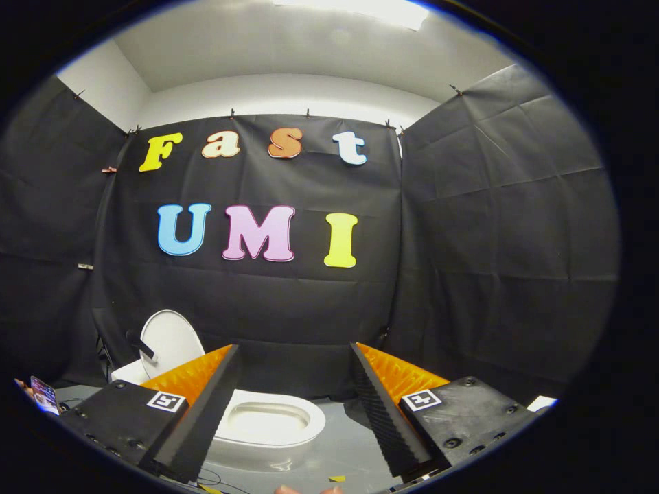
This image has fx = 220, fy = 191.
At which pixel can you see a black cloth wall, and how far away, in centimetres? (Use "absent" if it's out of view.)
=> column 279, row 309, 104.3 cm
